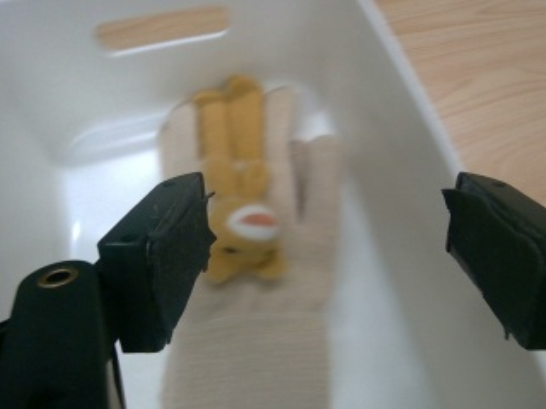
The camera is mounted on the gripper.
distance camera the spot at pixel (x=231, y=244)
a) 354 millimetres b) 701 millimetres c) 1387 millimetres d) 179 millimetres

d) 179 millimetres

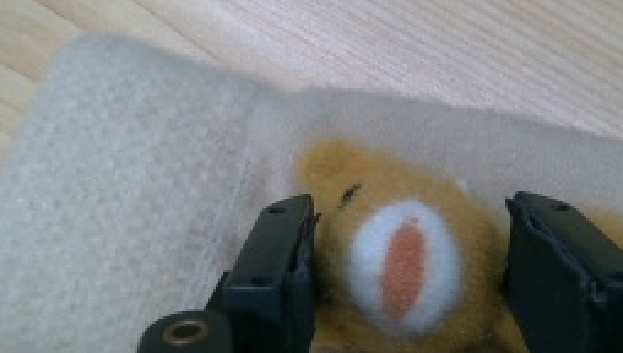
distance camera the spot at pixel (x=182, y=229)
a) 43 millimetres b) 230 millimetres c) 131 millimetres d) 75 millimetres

c) 131 millimetres

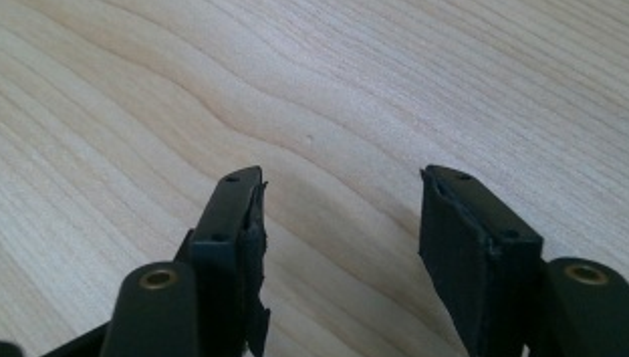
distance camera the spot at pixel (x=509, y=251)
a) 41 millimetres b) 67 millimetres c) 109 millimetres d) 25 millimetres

b) 67 millimetres

